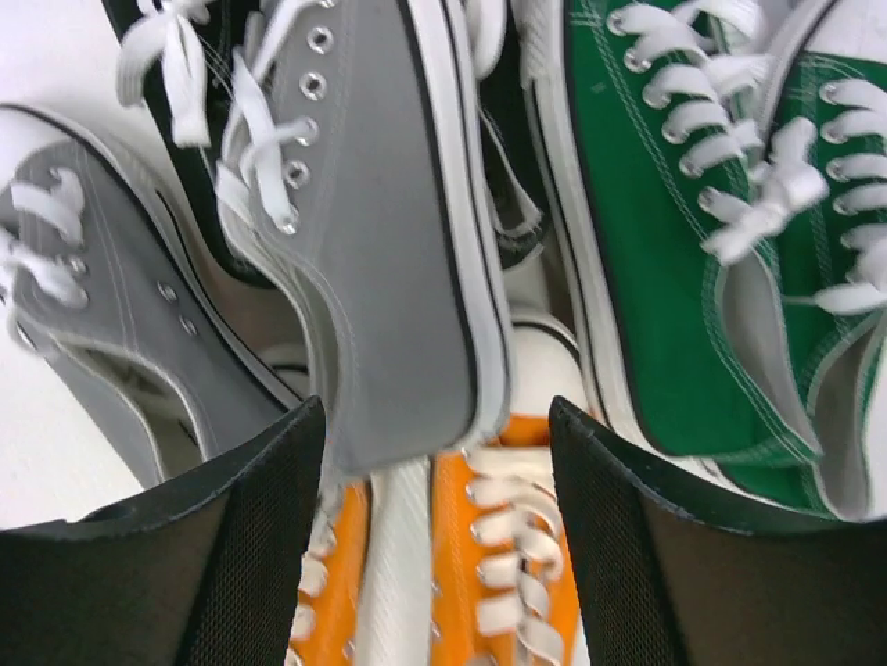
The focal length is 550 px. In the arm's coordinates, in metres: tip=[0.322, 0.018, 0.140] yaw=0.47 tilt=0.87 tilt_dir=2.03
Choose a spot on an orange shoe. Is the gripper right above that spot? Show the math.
Orange shoe: pixel (506, 602)
Where the gripper would land: (434, 394)
Error right in the image ≈ 0.029 m
Error up in the image ≈ -0.089 m
Image right, in the arm's axes = (cos(yaw), sin(yaw)) = (cos(0.47), sin(0.47)) = (0.892, 0.453)
Image up, in the arm's axes = (-sin(yaw), cos(yaw)) = (-0.453, 0.892)
Move = error right · image right + error up · image up = 0.029 · (0.892, 0.453) + (-0.089) · (-0.453, 0.892) = (0.066, -0.066) m
Goal = tip + move = (0.322, 0.018) + (0.066, -0.066) = (0.388, -0.048) m
Distance to move = √(0.066² + (-0.066)²) = 0.093 m
Lined up (within 0.02 m)? 0.093 ≥ 0.02, so no
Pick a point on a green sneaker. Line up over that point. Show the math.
Green sneaker: pixel (679, 318)
Where the gripper would land: (434, 394)
Error right in the image ≈ 0.099 m
Error up in the image ≈ 0.026 m
Image right, in the arm's axes = (cos(yaw), sin(yaw)) = (cos(0.47), sin(0.47)) = (0.892, 0.453)
Image up, in the arm's axes = (-sin(yaw), cos(yaw)) = (-0.453, 0.892)
Move = error right · image right + error up · image up = 0.099 · (0.892, 0.453) + 0.026 · (-0.453, 0.892) = (0.077, 0.068) m
Goal = tip + move = (0.322, 0.018) + (0.077, 0.068) = (0.399, 0.086) m
Distance to move = √(0.077² + 0.068²) = 0.103 m
Lined up before the move (within 0.02 m)? 0.103 ≥ 0.02, so no
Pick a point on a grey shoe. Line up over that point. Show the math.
Grey shoe: pixel (352, 193)
Where the gripper would land: (434, 394)
Error right in the image ≈ -0.028 m
Error up in the image ≈ 0.069 m
Image right, in the arm's axes = (cos(yaw), sin(yaw)) = (cos(0.47), sin(0.47)) = (0.892, 0.453)
Image up, in the arm's axes = (-sin(yaw), cos(yaw)) = (-0.453, 0.892)
Move = error right · image right + error up · image up = -0.028 · (0.892, 0.453) + 0.069 · (-0.453, 0.892) = (-0.056, 0.049) m
Goal = tip + move = (0.322, 0.018) + (-0.056, 0.049) = (0.266, 0.067) m
Distance to move = √((-0.056)² + 0.049²) = 0.074 m
Lined up before the move (within 0.02 m)? 0.074 ≥ 0.02, so no
